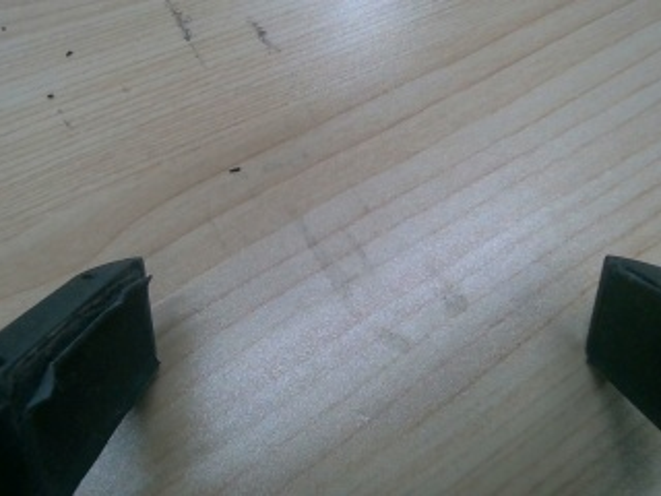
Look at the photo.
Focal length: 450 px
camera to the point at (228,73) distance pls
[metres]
0.135
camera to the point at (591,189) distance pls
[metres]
0.118
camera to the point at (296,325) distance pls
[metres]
0.101
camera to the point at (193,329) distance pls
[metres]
0.101
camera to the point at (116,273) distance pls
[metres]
0.075
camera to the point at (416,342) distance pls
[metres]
0.100
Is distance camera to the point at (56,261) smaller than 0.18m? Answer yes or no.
yes
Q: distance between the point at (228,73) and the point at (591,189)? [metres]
0.108
